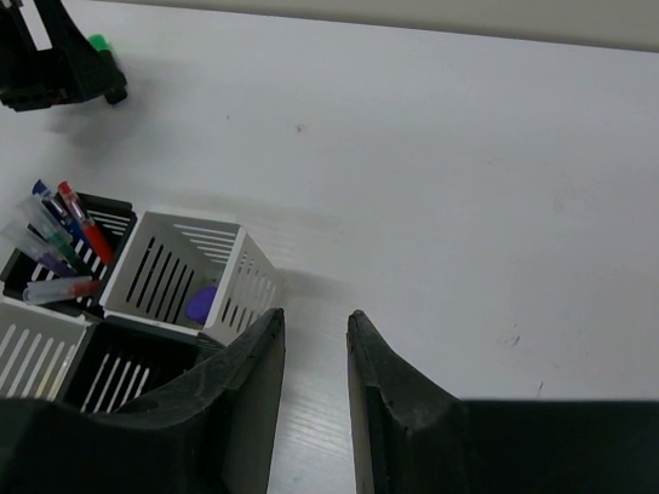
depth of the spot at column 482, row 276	37.5 cm
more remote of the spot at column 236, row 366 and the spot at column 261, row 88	The spot at column 261, row 88
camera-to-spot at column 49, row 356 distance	37.0 cm
